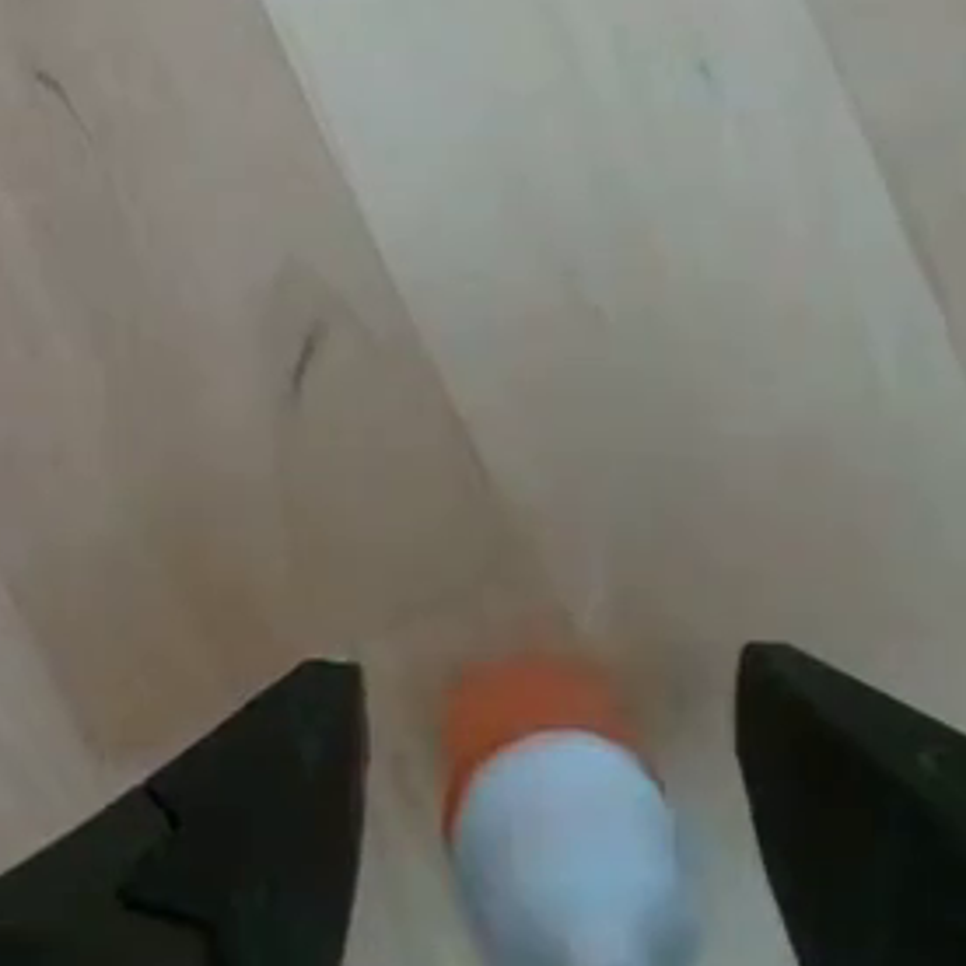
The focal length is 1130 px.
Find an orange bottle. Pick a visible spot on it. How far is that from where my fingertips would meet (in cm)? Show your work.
Where the fingertips would meet: pixel (554, 686), depth: about 10.9 cm
Orange bottle: pixel (554, 831), depth: about 8.7 cm
Ahead = object depth - fingertip depth = 8.7 - 10.9 = -2.2 cm
Right of the fingertips: about -0.2 cm
Down from the fingertips: about 0.7 cm
Distance = sqrt(ahead^2 + right^2 + down^2) = sqrt((-2.2)^2 + (-0.2)^2 + 0.7^2) = 2.3 cm
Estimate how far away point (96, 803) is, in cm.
11.2
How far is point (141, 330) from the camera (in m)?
0.11
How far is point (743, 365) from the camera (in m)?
0.11
